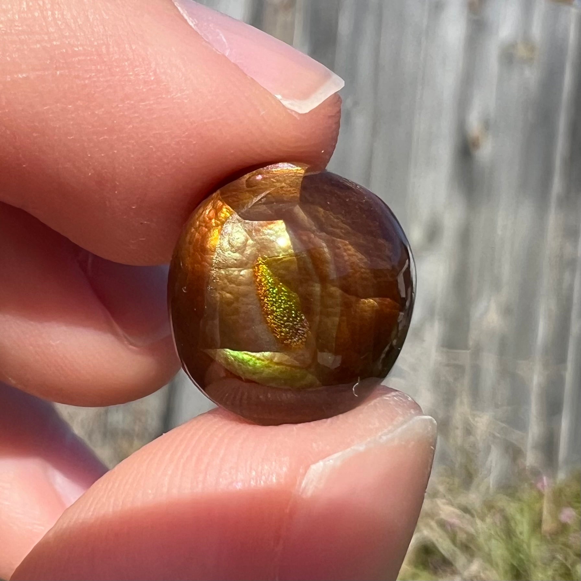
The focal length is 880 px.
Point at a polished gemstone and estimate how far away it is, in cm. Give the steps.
Pixel: (290, 294)
Opposite edges: (255, 421), (323, 172)
Size in pixels = √((323 - 255)² + (421 - 172)²) = 258 px
Actual size ≈ 1.5 cm
Distance = focal length · actual size / size in pixels = 880 · 1.5 / 258 = 5.1 cm
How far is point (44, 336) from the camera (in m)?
0.068
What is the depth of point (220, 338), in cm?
5.1
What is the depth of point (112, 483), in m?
0.056
